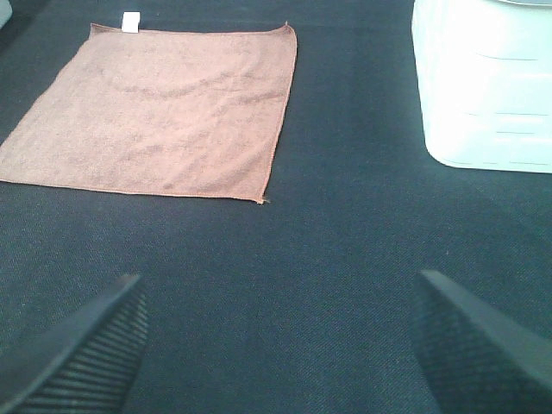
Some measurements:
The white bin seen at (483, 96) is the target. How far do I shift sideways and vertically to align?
0.190 metres to the right and 0.014 metres up, roughly.
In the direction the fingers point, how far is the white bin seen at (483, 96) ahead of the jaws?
0.287 metres in the pointing direction.
